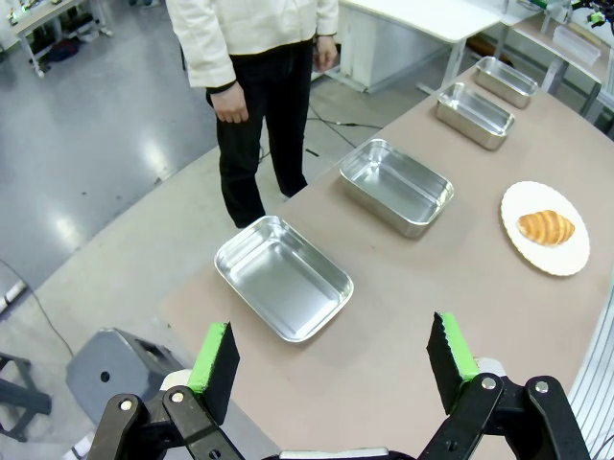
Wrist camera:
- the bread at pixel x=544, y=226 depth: 0.543 meters
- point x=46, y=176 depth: 1.901 meters
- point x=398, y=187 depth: 0.624 meters
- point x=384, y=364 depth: 0.461 meters
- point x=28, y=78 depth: 2.785 meters
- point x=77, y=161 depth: 1.965 meters
